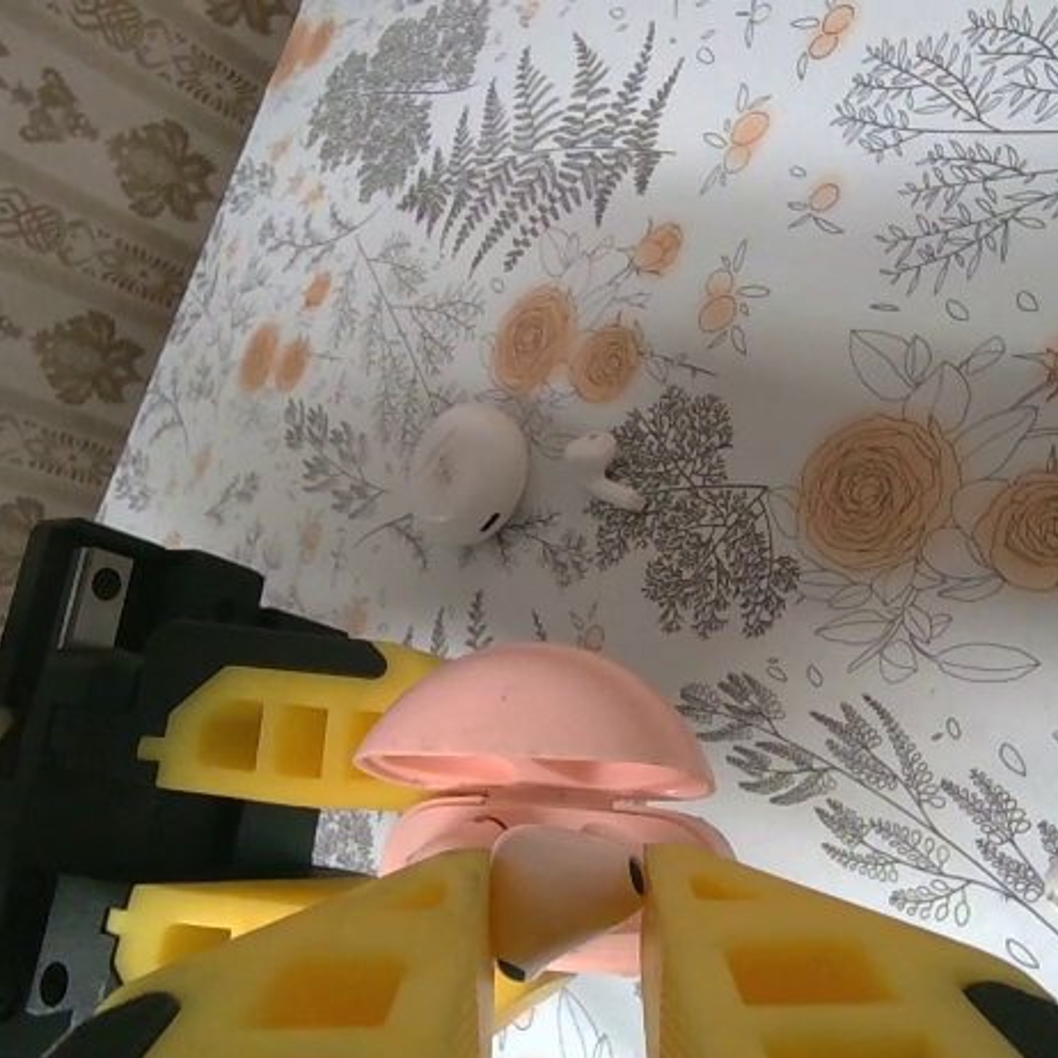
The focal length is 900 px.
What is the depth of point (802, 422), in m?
0.235
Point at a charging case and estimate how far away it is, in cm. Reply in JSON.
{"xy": [520, 733], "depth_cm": 10.7}
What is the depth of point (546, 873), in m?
0.088
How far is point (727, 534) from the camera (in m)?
0.243
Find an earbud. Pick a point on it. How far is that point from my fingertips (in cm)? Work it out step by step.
Where the fingertips would meet: pixel (567, 889), depth ≈ 9.3 cm
Earbud: pixel (591, 452), depth ≈ 27.2 cm
Ahead = object depth - fingertip depth = 27.2 - 9.3 = 17.9 cm
Right of the fingertips ≈ 1.0 cm
Down from the fingertips ≈ -6.5 cm
Straight-line distance = sqrt(ahead^2 + right^2 + down^2) = sqrt(17.9^2 + 1.0^2 + (-6.5)^2) = 19.1 cm
